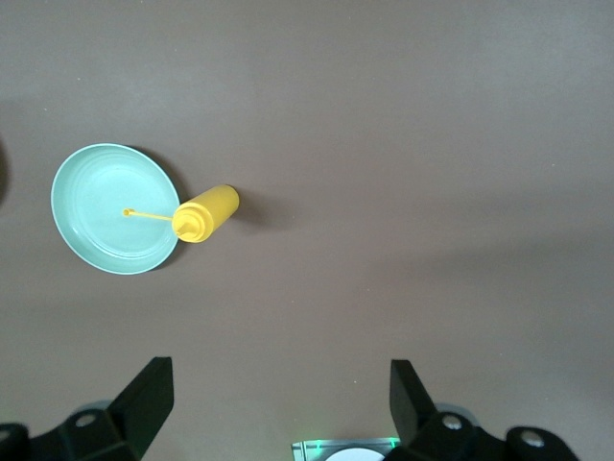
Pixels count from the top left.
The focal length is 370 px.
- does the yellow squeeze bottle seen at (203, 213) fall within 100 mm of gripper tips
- no
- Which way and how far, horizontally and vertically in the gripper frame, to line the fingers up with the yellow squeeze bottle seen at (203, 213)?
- 104 mm to the left, 51 mm up
